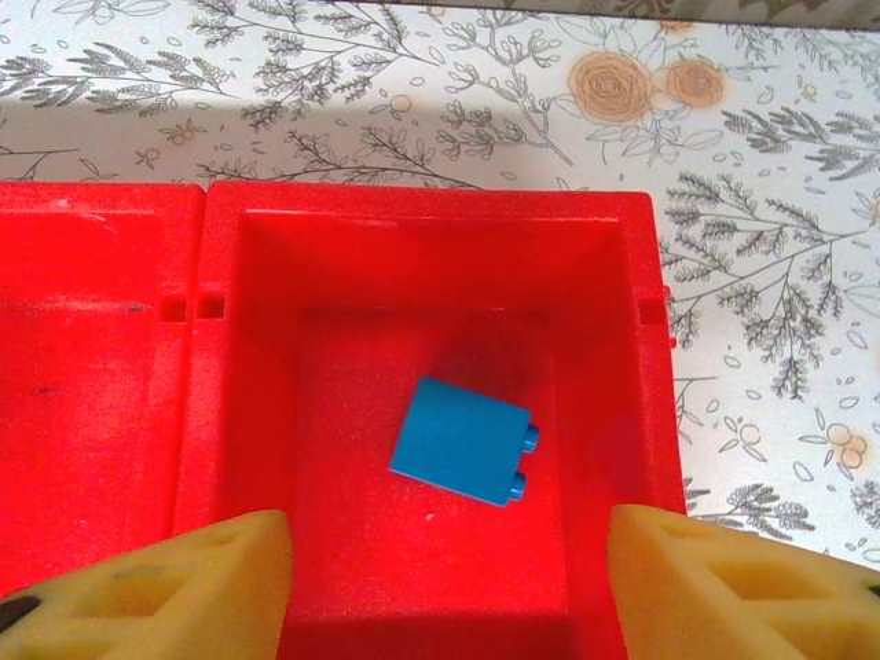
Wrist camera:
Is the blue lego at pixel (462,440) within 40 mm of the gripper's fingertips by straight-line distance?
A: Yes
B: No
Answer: B: No
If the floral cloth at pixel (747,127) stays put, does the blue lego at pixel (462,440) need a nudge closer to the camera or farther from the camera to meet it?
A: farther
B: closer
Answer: A: farther
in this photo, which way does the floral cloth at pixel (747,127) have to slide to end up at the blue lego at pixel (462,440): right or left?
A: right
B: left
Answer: B: left
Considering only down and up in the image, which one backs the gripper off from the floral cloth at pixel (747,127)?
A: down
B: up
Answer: A: down
